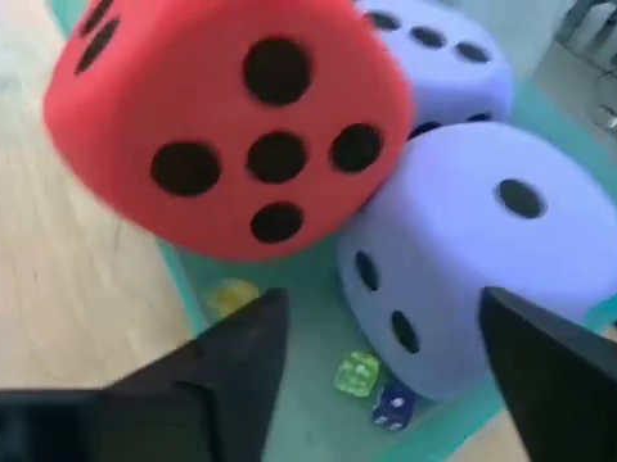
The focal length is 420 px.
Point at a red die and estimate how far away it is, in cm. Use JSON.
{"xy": [219, 122], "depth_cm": 9.6}
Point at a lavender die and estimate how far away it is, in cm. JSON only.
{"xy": [494, 268], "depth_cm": 11.8}
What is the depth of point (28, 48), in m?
0.25
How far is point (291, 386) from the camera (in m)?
0.17
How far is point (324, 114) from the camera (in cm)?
10.6
